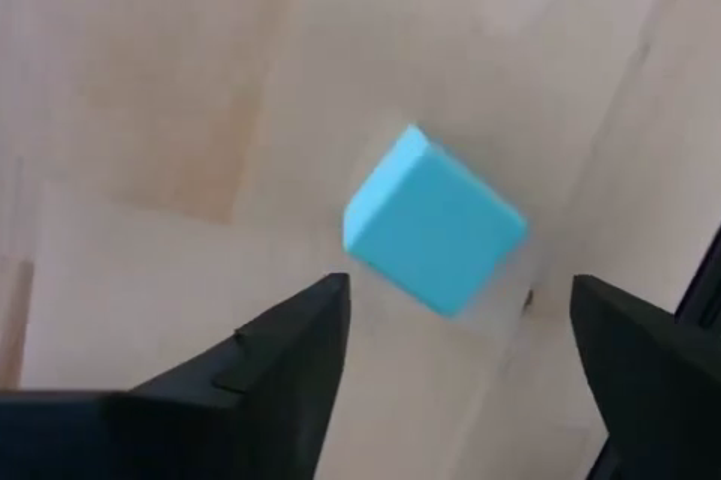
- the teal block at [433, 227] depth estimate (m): 0.108
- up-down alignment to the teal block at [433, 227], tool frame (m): up: 0.016
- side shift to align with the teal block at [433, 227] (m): left: 0.008
